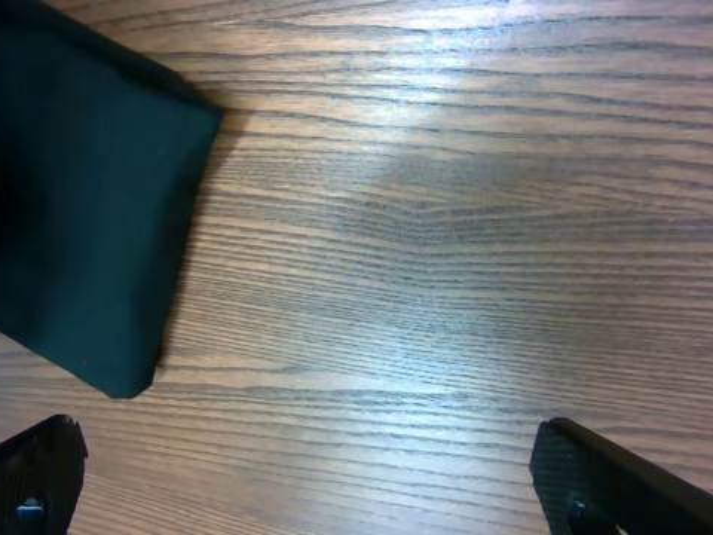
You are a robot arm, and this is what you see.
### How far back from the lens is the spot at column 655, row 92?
17.5 cm.

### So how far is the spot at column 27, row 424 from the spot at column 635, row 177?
40.0 cm

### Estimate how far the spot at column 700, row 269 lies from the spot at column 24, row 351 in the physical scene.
My estimate is 37.4 cm.

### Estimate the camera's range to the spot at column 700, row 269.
That's 19.1 cm.

